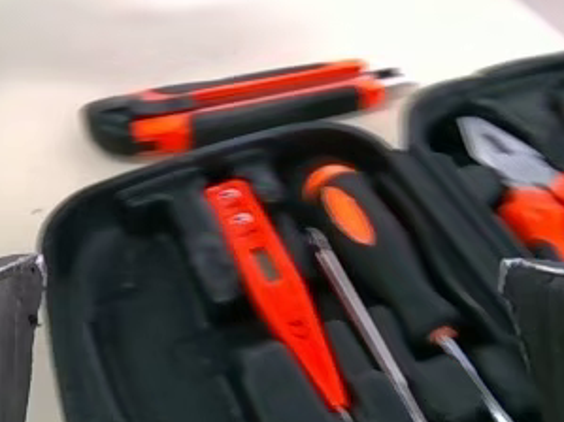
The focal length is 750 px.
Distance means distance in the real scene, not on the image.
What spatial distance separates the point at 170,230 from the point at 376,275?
0.078 meters

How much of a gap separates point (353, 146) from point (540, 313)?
0.709ft

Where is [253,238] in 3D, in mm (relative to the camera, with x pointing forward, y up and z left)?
(271, -10, 10)

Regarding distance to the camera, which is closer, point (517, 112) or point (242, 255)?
point (242, 255)

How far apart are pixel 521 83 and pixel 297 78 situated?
9.9 cm

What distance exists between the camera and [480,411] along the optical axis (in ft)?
0.742

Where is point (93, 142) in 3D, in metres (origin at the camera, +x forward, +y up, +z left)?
(0.341, 0.032, 0.085)

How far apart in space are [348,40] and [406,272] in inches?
7.22

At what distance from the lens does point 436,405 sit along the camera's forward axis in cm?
22.4

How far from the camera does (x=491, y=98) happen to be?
0.330m

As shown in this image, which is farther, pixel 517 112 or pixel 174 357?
pixel 517 112

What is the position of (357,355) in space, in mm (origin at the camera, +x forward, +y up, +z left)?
(240, -46, -24)

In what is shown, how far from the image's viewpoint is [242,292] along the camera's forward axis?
258 millimetres

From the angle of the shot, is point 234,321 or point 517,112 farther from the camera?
point 517,112

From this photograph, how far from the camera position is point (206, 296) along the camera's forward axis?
10.14 inches

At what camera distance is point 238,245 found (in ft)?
0.875

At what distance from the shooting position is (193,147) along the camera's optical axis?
0.338 metres

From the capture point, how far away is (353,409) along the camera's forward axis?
0.738ft

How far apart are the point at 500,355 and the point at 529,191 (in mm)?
74

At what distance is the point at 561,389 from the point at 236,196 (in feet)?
0.670

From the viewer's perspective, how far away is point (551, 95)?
334 millimetres
